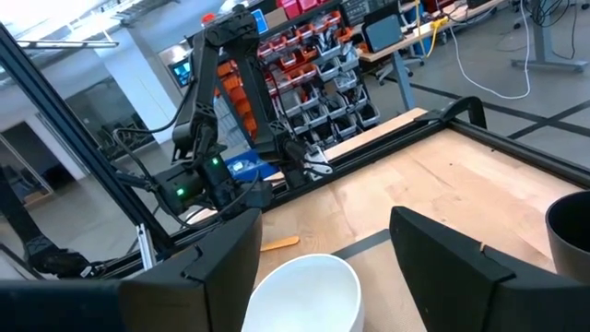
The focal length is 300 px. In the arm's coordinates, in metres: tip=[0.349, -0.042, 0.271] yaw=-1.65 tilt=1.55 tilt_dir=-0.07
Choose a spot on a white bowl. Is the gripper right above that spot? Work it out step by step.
White bowl: at (304, 294)
Where the gripper would land: below the picture
Gap right in the picture ≈ -0.107 m
Gap up in the picture ≈ 0.222 m
Picture right, in the arm's axes = (cos(yaw), sin(yaw)) = (cos(-1.65), sin(-1.65)) = (-0.079, -0.997)
Picture up, in the arm's axes = (-sin(yaw), cos(yaw)) = (0.997, -0.079)
Move = gap right × picture right + gap up × picture up = -0.107 × (-0.079, -0.997) + 0.222 × (0.997, -0.079) = (0.230, 0.089) m
New position = tip + move = (0.349, -0.042) + (0.230, 0.089) = (0.579, 0.047) m
Distance to move = √(0.230² + 0.089²) = 0.247 m
Lined up (within 0.02 m)? 0.247 ≥ 0.02, so no
